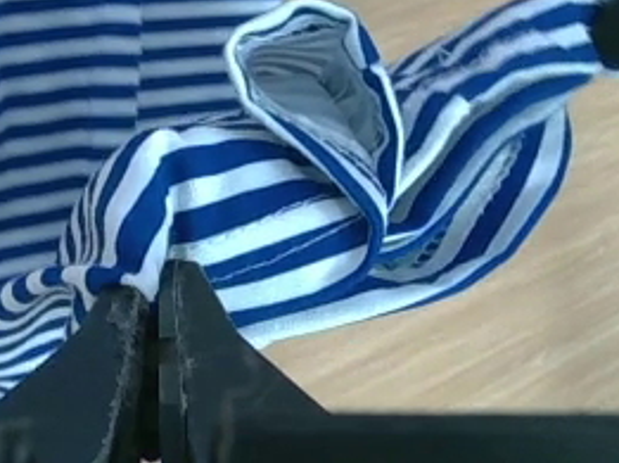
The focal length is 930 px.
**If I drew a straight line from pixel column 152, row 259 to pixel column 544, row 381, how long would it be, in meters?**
The actual distance between pixel column 152, row 259 and pixel column 544, row 381 is close to 0.344 meters.

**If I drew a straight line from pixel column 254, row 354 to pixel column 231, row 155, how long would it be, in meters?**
The actual distance between pixel column 254, row 354 and pixel column 231, row 155 is close to 0.077 meters.

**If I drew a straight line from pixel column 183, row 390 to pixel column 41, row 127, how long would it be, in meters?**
The actual distance between pixel column 183, row 390 and pixel column 41, row 127 is close to 0.210 meters.

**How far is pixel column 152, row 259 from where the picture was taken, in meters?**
In this image, the depth of pixel column 152, row 259 is roughly 0.154 meters.

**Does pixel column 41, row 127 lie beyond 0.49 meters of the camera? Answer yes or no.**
No

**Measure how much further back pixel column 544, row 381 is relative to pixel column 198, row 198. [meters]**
Depth-wise, pixel column 544, row 381 exceeds pixel column 198, row 198 by 0.297 meters.

